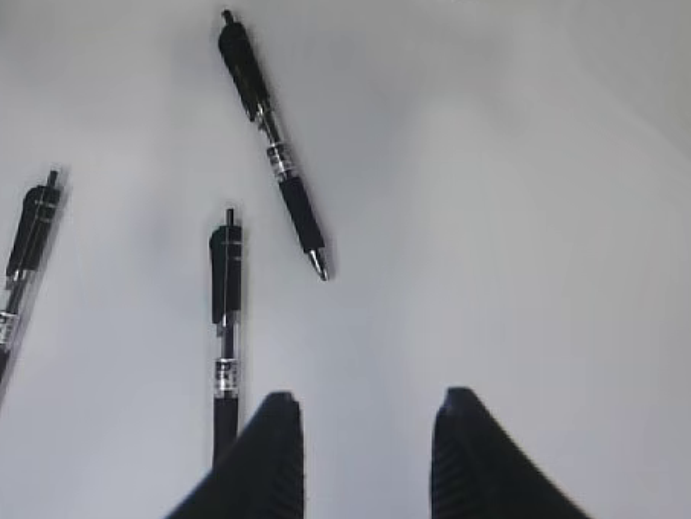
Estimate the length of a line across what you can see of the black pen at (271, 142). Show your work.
Actual size ≈ 14.9 cm
Opposite edges: (223, 15), (324, 280)
Apparent size = √((324 − 223)² + (280 − 15)²) = 284 px
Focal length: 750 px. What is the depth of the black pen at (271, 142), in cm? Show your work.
Depth = focal length × actual size / apparent size = 750 × 14.9 / 284 = 39.3 cm
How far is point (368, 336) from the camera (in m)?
0.374
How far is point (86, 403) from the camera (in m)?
0.380
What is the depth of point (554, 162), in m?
0.377
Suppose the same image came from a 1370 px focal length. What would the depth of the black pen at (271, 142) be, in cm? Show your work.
Depth = focal length × actual size / apparent size = 1370 × 14.9 / 284 = 71.9 cm
